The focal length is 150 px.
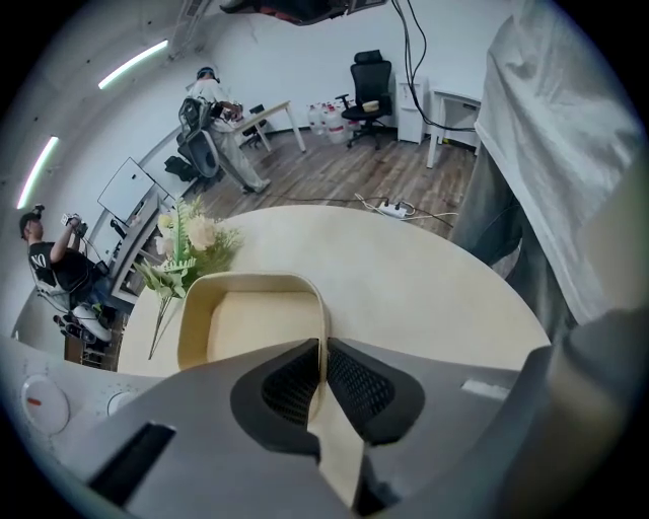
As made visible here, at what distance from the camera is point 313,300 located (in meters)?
0.142

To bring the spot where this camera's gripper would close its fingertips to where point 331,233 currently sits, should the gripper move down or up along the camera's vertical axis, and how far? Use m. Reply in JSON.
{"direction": "up", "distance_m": 0.090}

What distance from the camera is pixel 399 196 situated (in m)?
1.183

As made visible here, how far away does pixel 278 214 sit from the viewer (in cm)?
24.6

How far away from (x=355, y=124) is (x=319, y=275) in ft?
8.155

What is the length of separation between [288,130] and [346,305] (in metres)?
4.200

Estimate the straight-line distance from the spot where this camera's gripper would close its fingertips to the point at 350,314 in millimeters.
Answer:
41

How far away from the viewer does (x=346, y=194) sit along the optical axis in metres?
1.354

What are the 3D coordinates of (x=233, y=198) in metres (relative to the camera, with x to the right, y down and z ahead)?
(-1.308, -0.931, 1.960)

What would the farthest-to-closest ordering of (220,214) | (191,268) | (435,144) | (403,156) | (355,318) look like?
1. (220,214)
2. (403,156)
3. (435,144)
4. (191,268)
5. (355,318)

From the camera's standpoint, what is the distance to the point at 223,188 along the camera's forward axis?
7.540 feet

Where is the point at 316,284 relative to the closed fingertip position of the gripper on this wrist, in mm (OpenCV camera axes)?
(-15, -28, 61)

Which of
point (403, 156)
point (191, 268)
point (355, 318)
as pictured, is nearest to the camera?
point (355, 318)

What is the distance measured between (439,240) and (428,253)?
0.025 m

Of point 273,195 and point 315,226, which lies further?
point 273,195

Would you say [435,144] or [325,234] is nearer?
[325,234]

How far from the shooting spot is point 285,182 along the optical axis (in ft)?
5.704

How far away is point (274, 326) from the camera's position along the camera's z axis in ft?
0.463

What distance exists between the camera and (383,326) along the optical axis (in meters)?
0.133

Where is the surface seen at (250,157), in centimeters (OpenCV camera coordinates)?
(-151.9, -219.3, 268.1)

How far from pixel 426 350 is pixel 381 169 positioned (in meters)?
1.733

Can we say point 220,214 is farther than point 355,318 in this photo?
Yes

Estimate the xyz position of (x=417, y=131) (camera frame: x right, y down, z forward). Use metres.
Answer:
(1.149, -1.603, 1.361)

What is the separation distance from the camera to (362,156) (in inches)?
62.87

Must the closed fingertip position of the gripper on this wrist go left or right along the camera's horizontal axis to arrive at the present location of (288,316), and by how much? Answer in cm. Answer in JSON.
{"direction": "left", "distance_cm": 4.2}

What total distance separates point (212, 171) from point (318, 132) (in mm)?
2063
